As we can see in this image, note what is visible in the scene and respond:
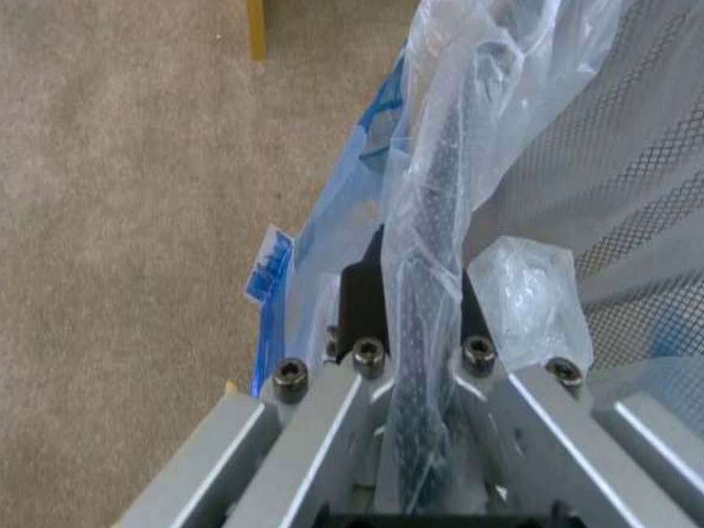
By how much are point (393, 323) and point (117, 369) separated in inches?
17.95

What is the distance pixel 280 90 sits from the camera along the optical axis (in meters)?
0.62

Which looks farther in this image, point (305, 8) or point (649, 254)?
point (305, 8)

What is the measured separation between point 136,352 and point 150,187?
0.18 meters

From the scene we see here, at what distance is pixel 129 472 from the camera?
42.2 centimetres

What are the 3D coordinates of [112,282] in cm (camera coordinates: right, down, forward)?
(-29.5, 1.7, 49.1)

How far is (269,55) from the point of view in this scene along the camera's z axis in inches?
25.51

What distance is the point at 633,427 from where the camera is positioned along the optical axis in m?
0.07

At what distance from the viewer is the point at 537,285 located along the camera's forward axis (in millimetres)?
226

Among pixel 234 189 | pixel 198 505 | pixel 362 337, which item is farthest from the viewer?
pixel 234 189

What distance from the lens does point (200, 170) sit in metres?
0.56

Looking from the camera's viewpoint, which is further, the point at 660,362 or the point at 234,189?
the point at 234,189

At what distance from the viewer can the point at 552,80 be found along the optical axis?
0.13m

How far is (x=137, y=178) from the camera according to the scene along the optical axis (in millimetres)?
544

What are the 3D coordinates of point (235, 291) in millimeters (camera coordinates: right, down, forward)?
(-146, 26, 503)

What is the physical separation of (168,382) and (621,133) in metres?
0.46

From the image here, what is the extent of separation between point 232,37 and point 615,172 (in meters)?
0.62

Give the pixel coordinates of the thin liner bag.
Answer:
(451, 129)
